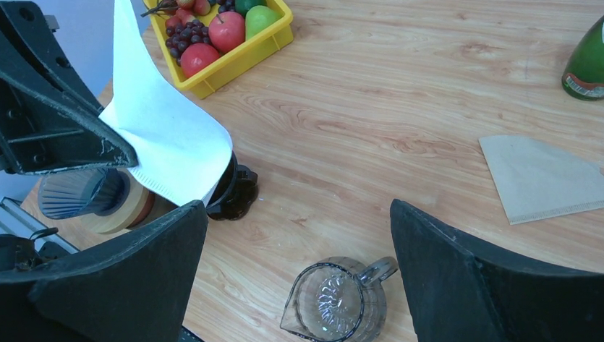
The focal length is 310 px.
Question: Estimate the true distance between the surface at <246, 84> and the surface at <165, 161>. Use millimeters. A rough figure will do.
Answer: ~444 millimeters

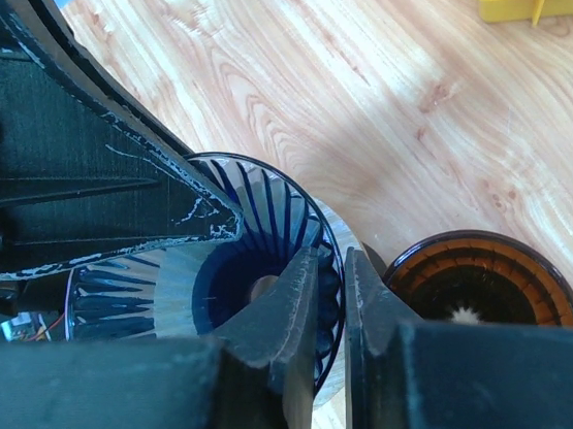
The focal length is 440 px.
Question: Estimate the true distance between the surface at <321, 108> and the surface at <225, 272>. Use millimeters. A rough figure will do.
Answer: ~199 millimeters

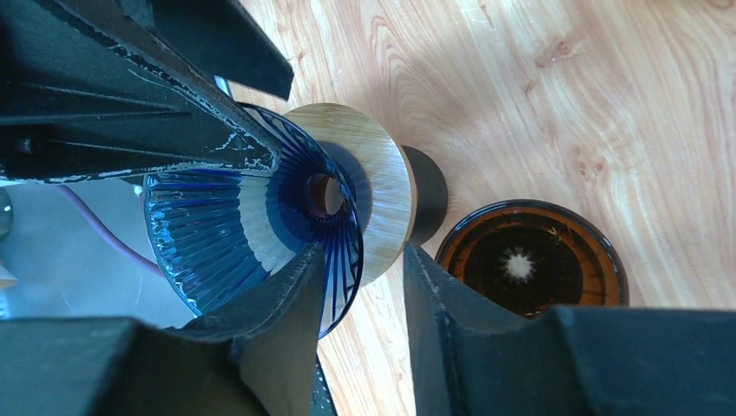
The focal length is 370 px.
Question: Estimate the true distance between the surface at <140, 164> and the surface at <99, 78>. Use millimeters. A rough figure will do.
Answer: ~31 millimeters

